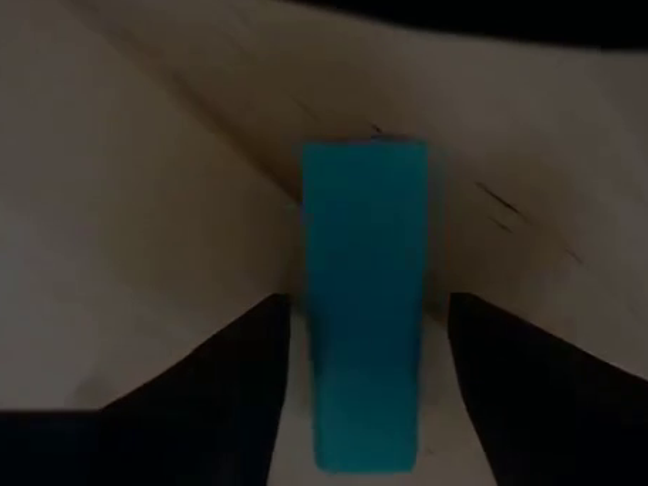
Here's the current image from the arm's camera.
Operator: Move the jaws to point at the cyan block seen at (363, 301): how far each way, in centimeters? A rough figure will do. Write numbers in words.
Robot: left: zero centimetres, up: one centimetre
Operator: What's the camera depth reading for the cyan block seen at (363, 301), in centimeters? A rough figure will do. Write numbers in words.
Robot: ten centimetres
